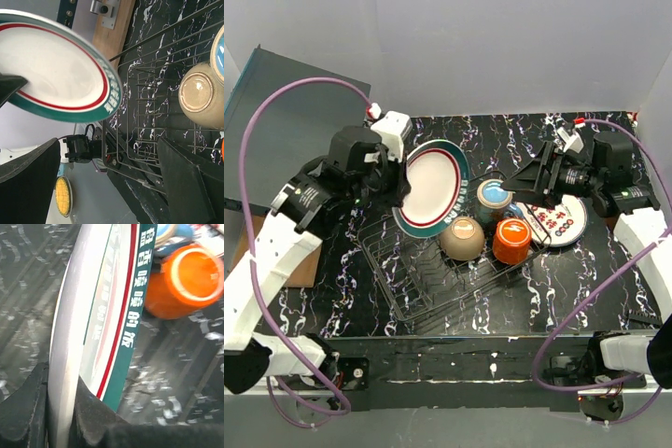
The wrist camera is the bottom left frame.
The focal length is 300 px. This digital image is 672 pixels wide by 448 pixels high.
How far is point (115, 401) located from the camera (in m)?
0.241

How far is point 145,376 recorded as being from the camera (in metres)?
0.483

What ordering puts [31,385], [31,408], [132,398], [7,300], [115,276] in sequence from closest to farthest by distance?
[31,408], [31,385], [115,276], [7,300], [132,398]

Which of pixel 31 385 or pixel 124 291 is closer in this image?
pixel 31 385

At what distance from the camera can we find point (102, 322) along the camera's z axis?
22.7cm

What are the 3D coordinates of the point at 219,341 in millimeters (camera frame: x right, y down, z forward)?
(175, 10, 526)

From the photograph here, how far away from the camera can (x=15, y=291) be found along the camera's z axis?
1.425 feet

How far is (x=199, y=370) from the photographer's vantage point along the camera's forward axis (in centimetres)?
51.1

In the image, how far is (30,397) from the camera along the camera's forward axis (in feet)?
0.304

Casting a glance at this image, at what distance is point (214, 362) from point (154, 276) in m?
0.196

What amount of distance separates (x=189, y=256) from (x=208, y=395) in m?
0.236

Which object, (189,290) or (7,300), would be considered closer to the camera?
(189,290)

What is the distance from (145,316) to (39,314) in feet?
0.559

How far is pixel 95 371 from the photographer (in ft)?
0.739

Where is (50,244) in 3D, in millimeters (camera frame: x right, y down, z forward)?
(-97, -144, 457)

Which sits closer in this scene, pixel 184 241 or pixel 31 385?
pixel 31 385

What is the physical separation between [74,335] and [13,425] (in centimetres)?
3.6

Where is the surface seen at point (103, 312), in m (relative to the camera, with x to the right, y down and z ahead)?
(-0.007, -0.018, 0.224)

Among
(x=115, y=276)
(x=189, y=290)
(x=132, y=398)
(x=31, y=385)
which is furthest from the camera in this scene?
(x=132, y=398)

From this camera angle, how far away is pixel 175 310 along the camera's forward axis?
1.389ft

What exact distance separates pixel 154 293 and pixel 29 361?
0.674 feet

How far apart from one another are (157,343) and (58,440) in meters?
0.413

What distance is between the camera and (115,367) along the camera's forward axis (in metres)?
0.250
